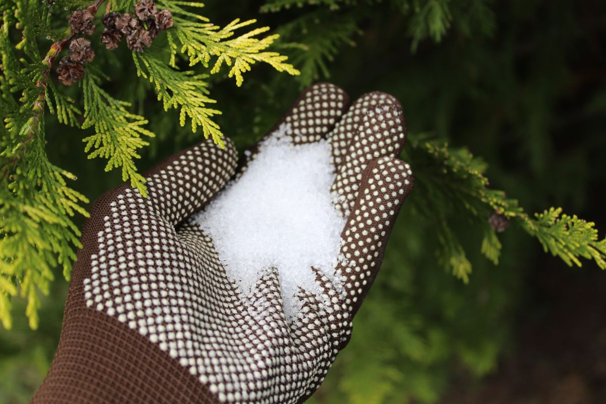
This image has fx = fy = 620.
Q1. which is deeper the pile of salt crystals located at 278,219 or the arborvitae sprig located at 113,131
Tell me briefly.
A1. The pile of salt crystals.

Q2. For my lab report, what is the width of the arborvitae sprig located at 113,131? [m] Answer in a sentence.
A2. My estimate is 0.031 meters.

Q3. Determine the physical width of the pile of salt crystals located at 278,219. [m] Answer in a sentence.
A3. That'd be about 0.074 meters.

